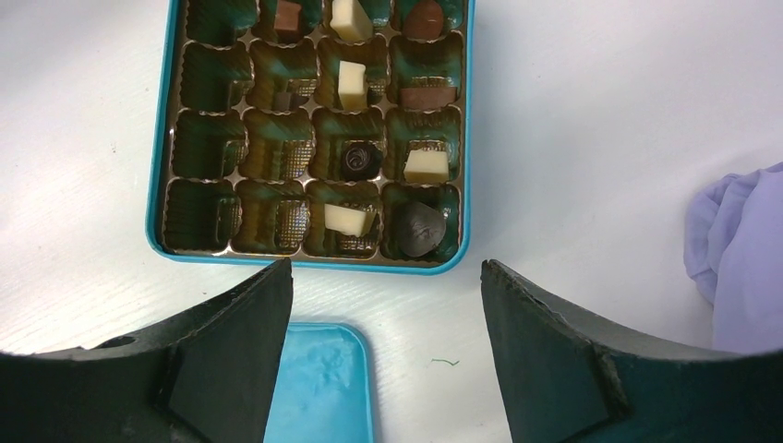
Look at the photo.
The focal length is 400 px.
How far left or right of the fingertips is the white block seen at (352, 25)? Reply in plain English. 2.1 cm to the left, roughly.
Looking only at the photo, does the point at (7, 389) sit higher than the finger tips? No.
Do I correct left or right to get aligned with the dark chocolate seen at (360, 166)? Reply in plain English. Left, that's it.
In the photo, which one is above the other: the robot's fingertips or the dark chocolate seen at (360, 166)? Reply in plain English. In the photo, the dark chocolate seen at (360, 166) is above the robot's fingertips.
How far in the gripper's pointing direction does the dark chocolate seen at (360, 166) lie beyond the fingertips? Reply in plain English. That'd be 10.3 cm.
